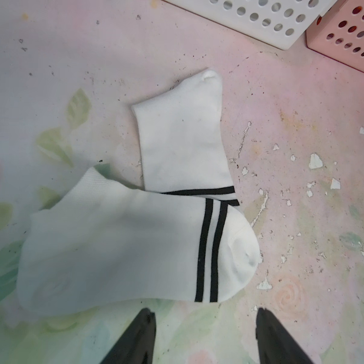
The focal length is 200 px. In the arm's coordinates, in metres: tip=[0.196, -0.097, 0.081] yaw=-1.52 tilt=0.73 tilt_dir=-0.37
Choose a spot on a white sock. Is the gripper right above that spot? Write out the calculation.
White sock: pixel (126, 245)
Spot straight below the gripper: (175, 281)
Offset right in the picture ≈ -0.038 m
Offset up in the picture ≈ 0.026 m
Picture right, in the arm's axes = (cos(yaw), sin(yaw)) = (cos(-1.52), sin(-1.52)) = (0.051, -0.999)
Picture up, in the arm's axes = (-sin(yaw), cos(yaw)) = (0.999, 0.051)
Move = offset right · picture right + offset up · picture up = -0.038 · (0.051, -0.999) + 0.026 · (0.999, 0.051) = (0.024, 0.039) m
Goal = tip + move = (0.196, -0.097) + (0.024, 0.039) = (0.220, -0.058) m
Distance to move = √(0.024² + 0.039²) = 0.046 m
Lined up (within 0.02 m)? 0.046 ≥ 0.02, so no
